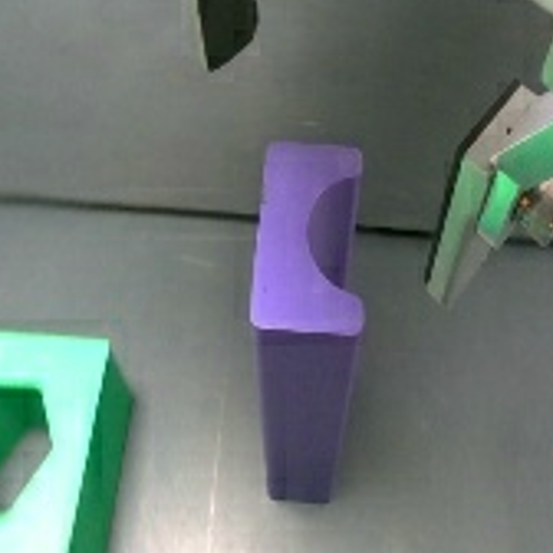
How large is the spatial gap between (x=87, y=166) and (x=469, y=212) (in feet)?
1.000

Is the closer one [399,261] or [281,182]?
[281,182]

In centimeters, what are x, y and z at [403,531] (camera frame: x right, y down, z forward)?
(6.8, 10.2, 27.6)

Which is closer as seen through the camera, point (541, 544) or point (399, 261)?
point (541, 544)

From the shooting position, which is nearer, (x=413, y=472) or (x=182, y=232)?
(x=413, y=472)

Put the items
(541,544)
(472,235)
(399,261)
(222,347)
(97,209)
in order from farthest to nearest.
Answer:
1. (97,209)
2. (399,261)
3. (222,347)
4. (541,544)
5. (472,235)

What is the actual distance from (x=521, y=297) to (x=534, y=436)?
0.070m

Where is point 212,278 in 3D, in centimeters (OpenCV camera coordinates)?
(-4.2, 0.0, 34.4)

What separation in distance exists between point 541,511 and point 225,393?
7.24 inches

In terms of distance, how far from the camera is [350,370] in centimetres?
17.5

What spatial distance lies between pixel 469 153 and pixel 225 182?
25.6cm

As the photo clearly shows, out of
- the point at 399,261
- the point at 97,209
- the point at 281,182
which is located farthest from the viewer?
the point at 97,209

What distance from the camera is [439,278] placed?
128 millimetres

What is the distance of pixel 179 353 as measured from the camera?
32.3cm

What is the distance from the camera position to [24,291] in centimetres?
34.4

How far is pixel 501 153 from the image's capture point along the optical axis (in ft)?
0.339

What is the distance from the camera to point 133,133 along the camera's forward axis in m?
0.350

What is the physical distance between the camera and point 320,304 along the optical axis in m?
0.162

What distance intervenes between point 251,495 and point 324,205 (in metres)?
0.151

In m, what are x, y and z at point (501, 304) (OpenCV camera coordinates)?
(0.148, 0.014, 0.329)

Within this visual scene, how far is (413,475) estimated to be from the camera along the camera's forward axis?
0.945 feet

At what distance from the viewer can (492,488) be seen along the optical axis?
0.283 m

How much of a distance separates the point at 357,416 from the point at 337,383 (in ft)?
0.422
